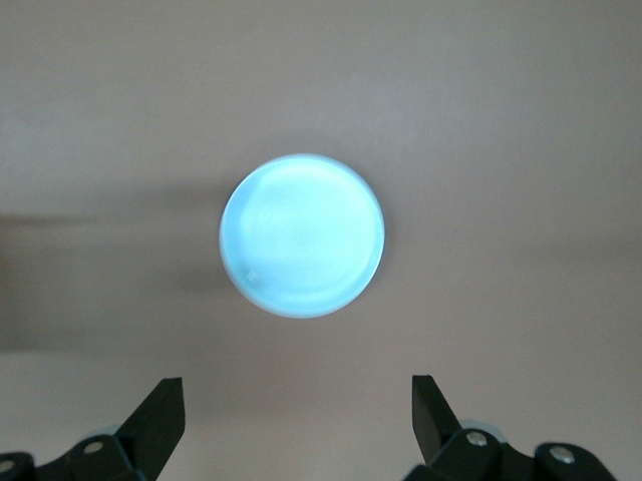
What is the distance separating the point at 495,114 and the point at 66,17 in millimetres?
471

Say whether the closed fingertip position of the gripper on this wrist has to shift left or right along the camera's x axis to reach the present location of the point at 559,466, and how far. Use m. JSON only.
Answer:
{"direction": "right", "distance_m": 0.067}

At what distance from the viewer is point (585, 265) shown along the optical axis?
1.544 feet

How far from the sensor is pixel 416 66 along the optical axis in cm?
42.0

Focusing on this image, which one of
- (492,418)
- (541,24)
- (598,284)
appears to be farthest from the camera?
(492,418)

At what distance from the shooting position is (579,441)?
526 mm

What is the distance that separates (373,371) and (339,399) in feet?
0.20

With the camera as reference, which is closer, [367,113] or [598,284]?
[367,113]

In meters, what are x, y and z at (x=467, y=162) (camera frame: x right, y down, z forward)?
(0.165, -0.091, 0.443)

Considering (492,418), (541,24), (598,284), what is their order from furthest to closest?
(492,418) > (598,284) > (541,24)

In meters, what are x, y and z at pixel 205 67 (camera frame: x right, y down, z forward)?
(-0.128, -0.189, 0.417)

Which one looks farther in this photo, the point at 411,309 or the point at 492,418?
the point at 492,418

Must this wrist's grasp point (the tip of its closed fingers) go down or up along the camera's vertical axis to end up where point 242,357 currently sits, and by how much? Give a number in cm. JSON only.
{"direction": "down", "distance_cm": 8.6}

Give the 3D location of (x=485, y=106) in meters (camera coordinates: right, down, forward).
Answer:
(0.180, -0.151, 0.429)

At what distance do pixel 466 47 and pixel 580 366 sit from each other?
42.2 centimetres

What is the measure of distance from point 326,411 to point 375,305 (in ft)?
0.53

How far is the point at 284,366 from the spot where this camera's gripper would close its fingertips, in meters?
0.35

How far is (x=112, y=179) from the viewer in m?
0.44

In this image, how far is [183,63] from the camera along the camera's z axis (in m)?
0.42

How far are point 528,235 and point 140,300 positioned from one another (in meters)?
0.47

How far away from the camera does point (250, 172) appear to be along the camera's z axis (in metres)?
0.44

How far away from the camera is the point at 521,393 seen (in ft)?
1.67

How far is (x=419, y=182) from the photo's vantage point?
0.45m

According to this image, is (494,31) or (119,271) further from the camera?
(119,271)

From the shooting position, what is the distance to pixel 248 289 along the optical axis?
0.47 m

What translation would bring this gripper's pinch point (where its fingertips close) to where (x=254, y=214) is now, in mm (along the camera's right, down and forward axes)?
(-70, -91, 288)

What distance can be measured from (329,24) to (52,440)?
62.5 centimetres
